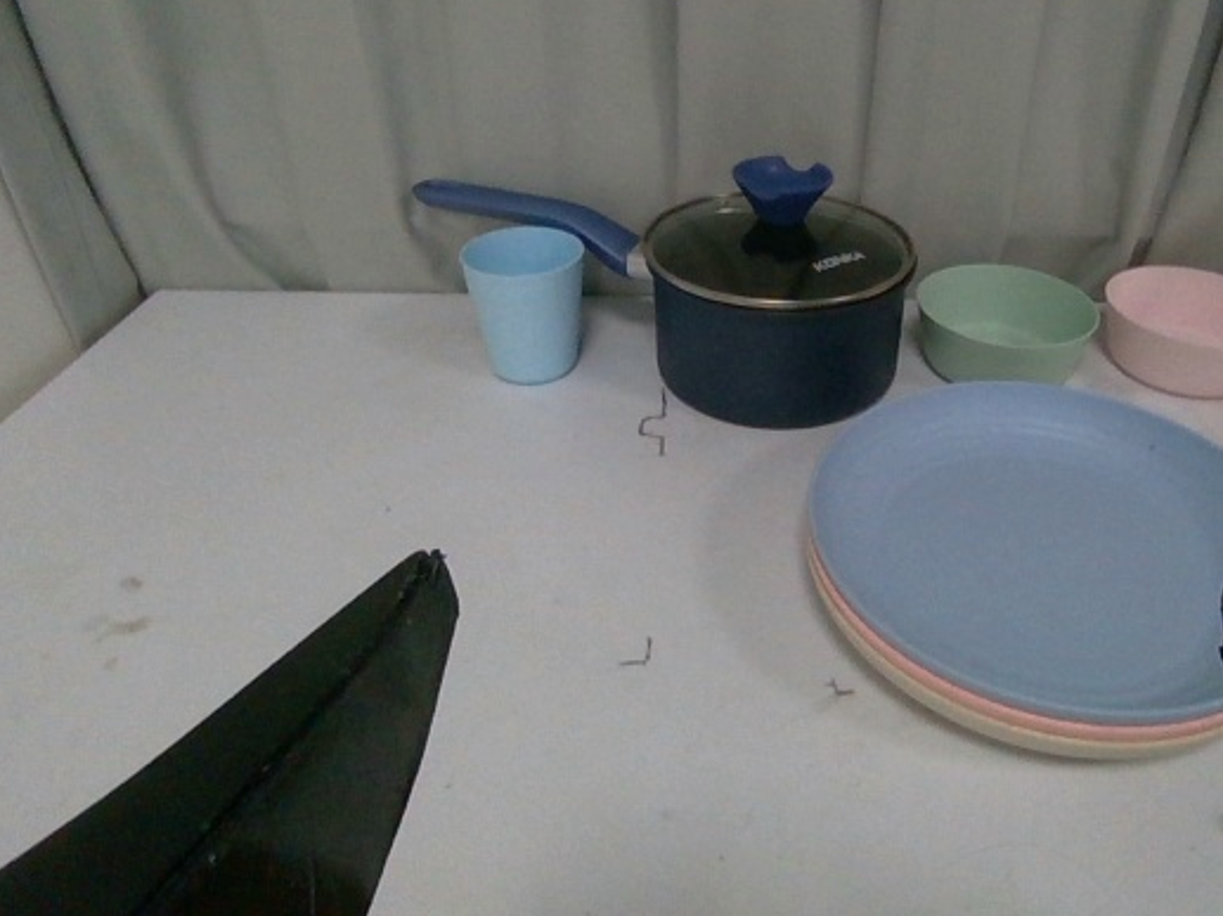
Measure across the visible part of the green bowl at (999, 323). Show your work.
Physical span ≈ 11.3 cm
Edge pixels: (920, 321), (1095, 326)
Span in the image = √((1095 − 920)² + (326 − 321)²) = 175 px
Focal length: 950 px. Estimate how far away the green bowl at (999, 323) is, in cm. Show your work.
Distance from the camera = focal length × physical span / span in the image = 950 × 11.3 / 175 = 61.3 cm
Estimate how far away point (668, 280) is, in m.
0.55
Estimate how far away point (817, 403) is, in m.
0.57
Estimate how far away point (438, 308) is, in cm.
69.1
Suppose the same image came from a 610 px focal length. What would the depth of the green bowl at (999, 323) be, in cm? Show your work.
Distance from the camera = focal length × physical span / span in the image = 610 × 11.3 / 175 = 39.4 cm
